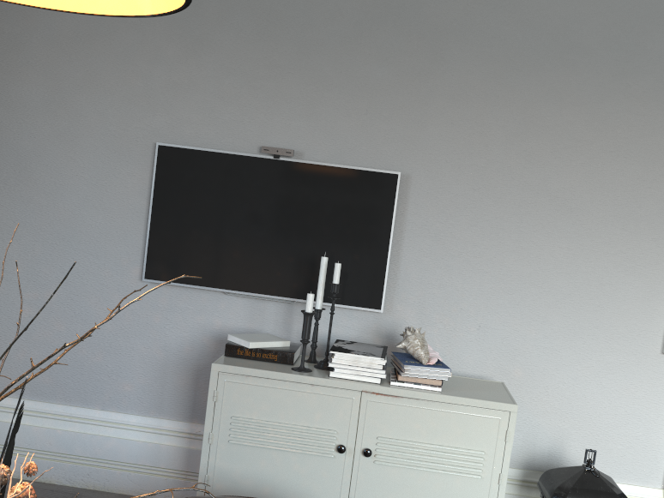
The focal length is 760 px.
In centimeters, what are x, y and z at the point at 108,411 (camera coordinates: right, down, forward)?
(-101, 73, 344)

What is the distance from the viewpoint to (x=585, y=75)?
3.19 metres

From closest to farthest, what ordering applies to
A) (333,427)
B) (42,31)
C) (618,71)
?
1. (333,427)
2. (618,71)
3. (42,31)

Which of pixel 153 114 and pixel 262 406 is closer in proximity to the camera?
pixel 262 406

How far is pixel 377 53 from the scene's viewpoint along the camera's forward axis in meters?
3.26

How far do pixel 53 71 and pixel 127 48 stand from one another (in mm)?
345

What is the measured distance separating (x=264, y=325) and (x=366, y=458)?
32.2 inches

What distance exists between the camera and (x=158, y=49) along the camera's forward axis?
11.0ft

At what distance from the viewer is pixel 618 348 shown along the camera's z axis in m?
3.23

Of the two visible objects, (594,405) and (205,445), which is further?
(594,405)

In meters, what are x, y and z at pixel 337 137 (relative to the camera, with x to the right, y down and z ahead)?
(0.02, -0.48, 3.29)

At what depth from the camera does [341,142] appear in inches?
130

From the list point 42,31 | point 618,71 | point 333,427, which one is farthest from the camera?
point 42,31

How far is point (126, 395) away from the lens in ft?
11.3

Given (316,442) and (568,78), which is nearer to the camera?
(316,442)

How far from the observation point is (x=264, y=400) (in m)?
2.84

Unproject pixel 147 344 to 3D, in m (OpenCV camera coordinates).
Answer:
(-0.82, 0.43, 3.41)

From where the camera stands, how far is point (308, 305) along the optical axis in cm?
290

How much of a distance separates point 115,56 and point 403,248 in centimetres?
151

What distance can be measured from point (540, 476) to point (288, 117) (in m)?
1.82

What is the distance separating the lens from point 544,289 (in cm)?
324

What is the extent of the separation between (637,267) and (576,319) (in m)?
0.34

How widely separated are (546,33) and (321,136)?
104cm
